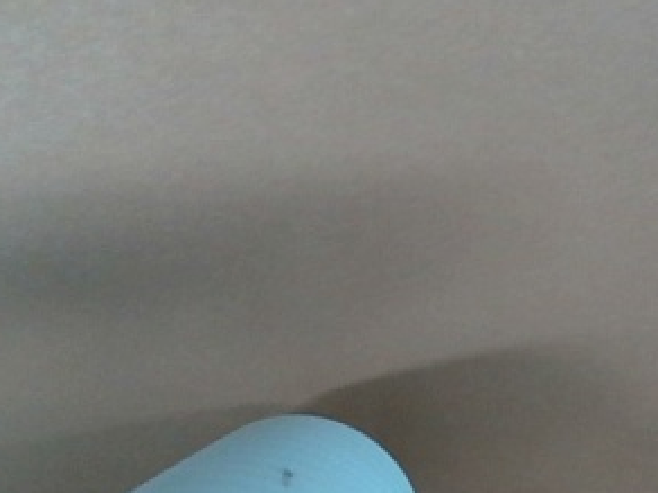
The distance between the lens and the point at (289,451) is 0.18 m.
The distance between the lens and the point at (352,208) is 0.21 m.
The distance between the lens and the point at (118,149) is 0.22 m.
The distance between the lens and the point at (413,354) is 0.21 m.
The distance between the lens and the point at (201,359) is 0.22 m.
